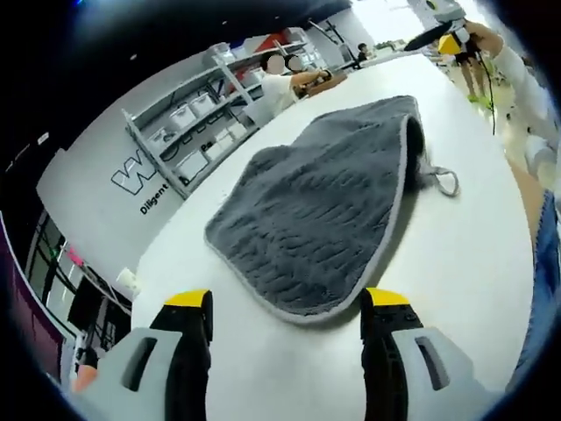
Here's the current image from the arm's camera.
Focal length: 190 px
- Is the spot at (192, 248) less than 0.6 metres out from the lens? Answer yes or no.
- Yes
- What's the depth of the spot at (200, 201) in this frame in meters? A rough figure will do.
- About 0.67 metres
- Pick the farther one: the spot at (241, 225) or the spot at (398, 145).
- The spot at (241, 225)
